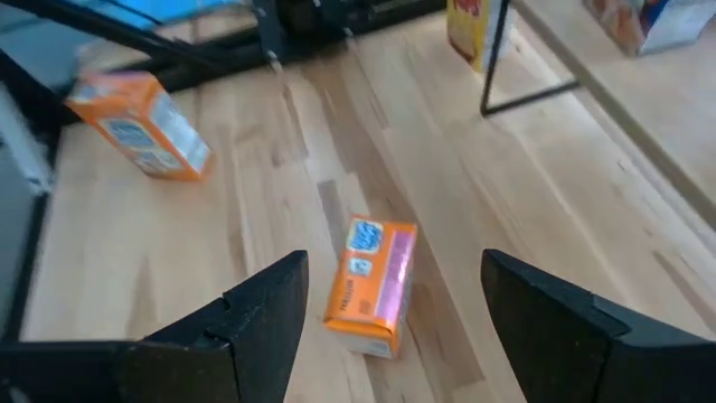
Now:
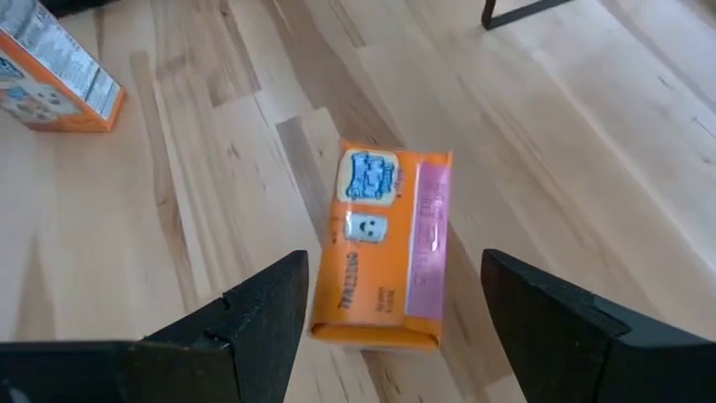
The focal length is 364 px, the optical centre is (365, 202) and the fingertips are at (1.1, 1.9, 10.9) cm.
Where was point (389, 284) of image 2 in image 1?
[368, 299]
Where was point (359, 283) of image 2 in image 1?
[352, 297]
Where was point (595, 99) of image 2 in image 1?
[564, 176]
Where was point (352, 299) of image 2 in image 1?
[347, 305]
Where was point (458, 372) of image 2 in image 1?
[432, 377]
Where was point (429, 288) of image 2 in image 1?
[390, 303]
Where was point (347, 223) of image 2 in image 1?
[349, 262]
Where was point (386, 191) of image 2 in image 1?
[373, 246]
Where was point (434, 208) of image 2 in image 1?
[400, 258]
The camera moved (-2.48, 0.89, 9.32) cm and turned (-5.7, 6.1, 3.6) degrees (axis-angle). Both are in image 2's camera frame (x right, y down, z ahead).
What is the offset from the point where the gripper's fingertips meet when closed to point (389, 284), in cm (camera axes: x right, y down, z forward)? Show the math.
Same point in image 1: (368, 299)
Lens distortion: small
Corrected for the turn = (368, 299) rotated by (5.7, -6.1, -3.6) degrees = (334, 262)
Shift in x = 334 - 389 = -55 px
Pixels from centre = 334 - 365 = -31 px
Depth = (focal length · move right - pixels from centre · move ahead) / shift = (364 · (-2.48) - (-31) · 9.32) / (-55) = (-902.72 - (-288.92)) / (-55) = -613.8 / (-55) = 11.2 cm
Right of the camera = (x - centre x) · depth / focal length = (389 - 365) · 11.2 / 364 = 0.7 cm
Down from the camera = (y - centre y) · depth / focal length = (284 - 202) · 11.2 / 364 = 2.5 cm
From the fingertips = (right, down, depth) - fingertips = (0.7, 2.5, 11.2) - (1.1, 1.9, 10.9) = (-0.4, 0.6, 0.3) cm
Between the fingers? yes
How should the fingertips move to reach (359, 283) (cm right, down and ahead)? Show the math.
Same point in image 1: (352, 297)
Lens distortion: small
Corrected for the turn = (352, 297) rotated by (5.7, -6.1, -3.6) degrees = (318, 262)
Shift in x = 318 - 359 = -41 px
Pixels from centre = 318 - 365 = -47 px
Depth = (focal length · move right - pixels from centre · move ahead) / shift = (364 · (-2.48) - (-47) · 9.32) / (-41) = (-902.72 - (-438.04)) / (-41) = -464.68 / (-41) = 11.3 cm
Right of the camera = (x - centre x) · depth / focal length = (359 - 365) · 11.3 / 364 = -0.2 cm
Down from the camera = (y - centre y) · depth / focal length = (283 - 202) · 11.3 / 364 = 2.5 cm
From the fingertips = (right, down, depth) - fingertips = (-0.2, 2.5, 11.3) - (1.1, 1.9, 10.9) = (-1.3, 0.6, 0.4) cm
Between the fingers? yes
